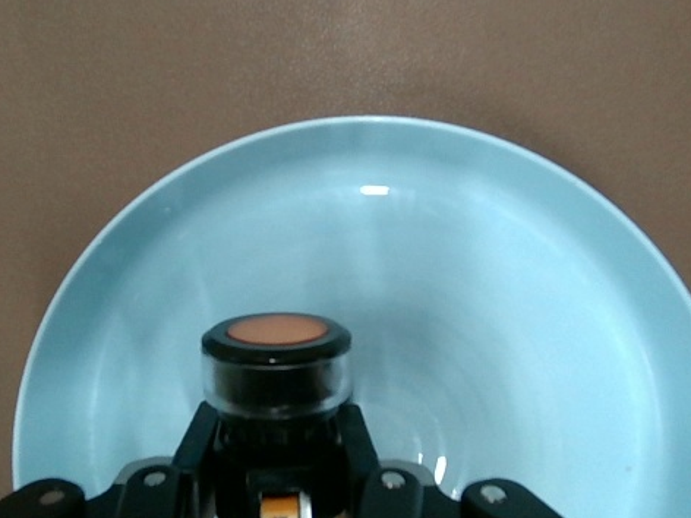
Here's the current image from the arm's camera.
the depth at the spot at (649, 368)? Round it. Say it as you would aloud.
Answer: six inches
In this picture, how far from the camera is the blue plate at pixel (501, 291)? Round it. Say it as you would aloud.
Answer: six inches
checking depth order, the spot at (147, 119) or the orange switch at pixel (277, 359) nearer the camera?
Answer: the orange switch at pixel (277, 359)
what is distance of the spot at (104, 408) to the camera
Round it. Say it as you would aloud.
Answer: six inches
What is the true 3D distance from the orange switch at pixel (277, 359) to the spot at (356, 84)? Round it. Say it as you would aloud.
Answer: three inches
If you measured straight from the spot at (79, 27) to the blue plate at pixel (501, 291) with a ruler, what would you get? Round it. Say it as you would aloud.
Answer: six inches
